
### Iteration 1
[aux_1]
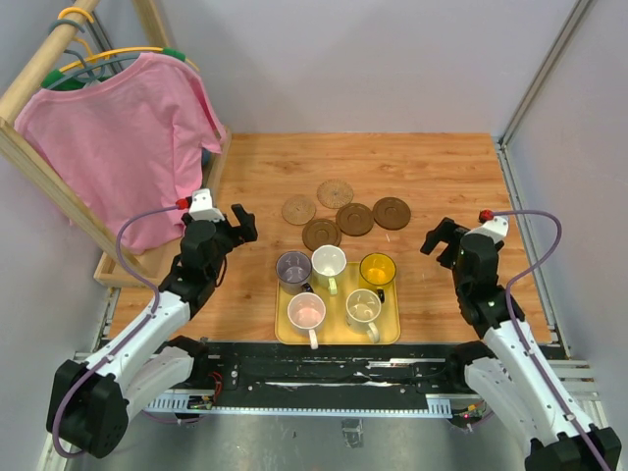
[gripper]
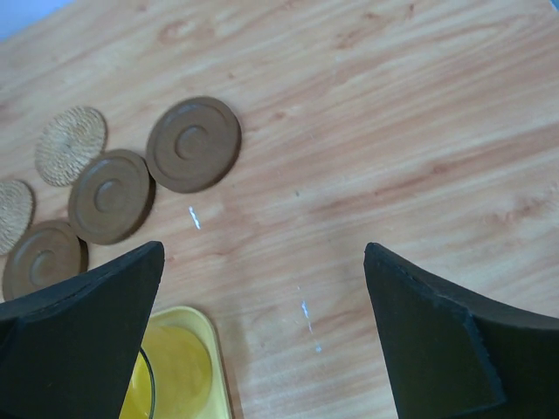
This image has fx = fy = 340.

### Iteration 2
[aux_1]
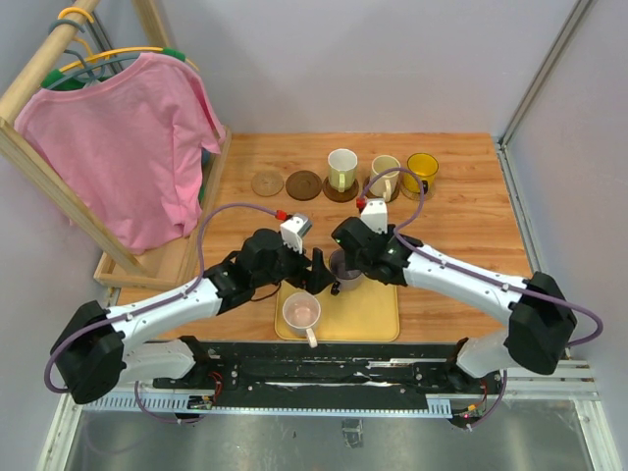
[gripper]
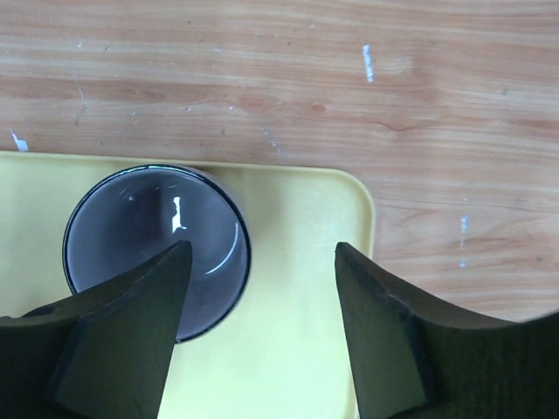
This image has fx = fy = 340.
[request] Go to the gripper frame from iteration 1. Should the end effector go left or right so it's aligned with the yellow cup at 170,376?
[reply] left
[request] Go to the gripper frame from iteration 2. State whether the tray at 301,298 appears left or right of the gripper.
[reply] right
